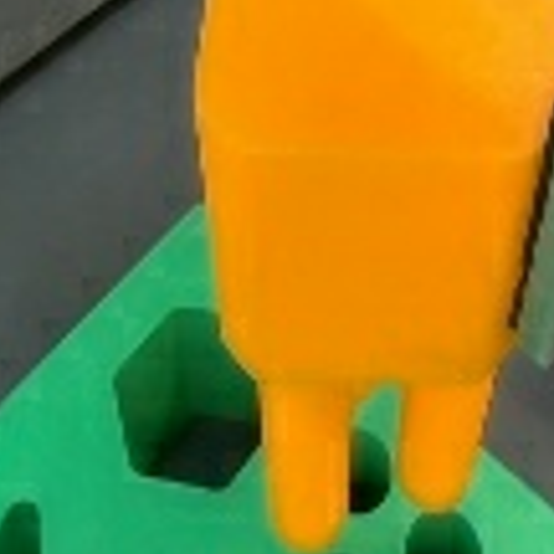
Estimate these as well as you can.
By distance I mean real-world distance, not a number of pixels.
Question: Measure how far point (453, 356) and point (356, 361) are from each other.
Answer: 0.6 inches

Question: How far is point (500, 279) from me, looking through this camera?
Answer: 4.8 inches

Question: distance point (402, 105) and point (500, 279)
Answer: 1.0 inches

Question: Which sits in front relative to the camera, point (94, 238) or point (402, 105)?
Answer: point (402, 105)

